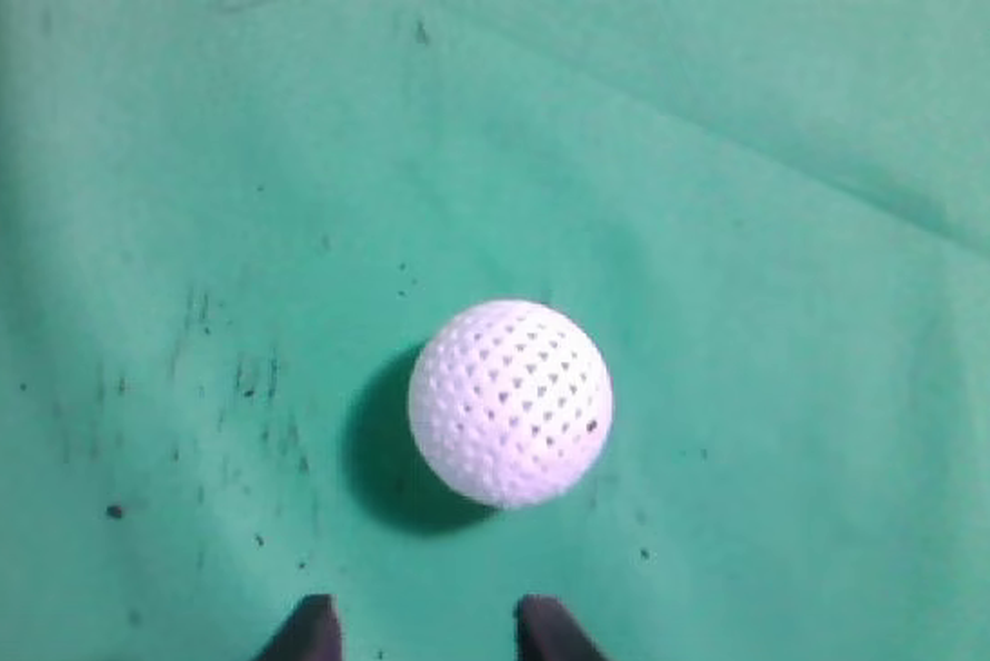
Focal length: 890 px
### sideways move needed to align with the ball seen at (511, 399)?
Right: 1.7 centimetres.

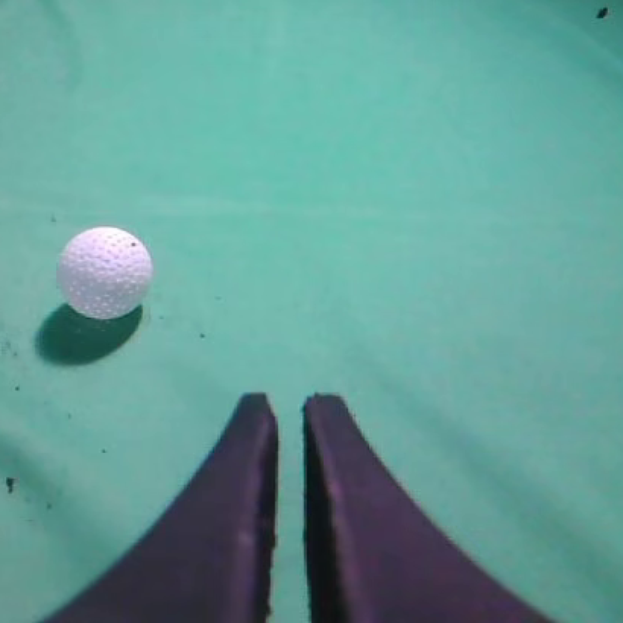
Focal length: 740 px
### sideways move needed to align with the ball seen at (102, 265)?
Left: 7.3 centimetres.

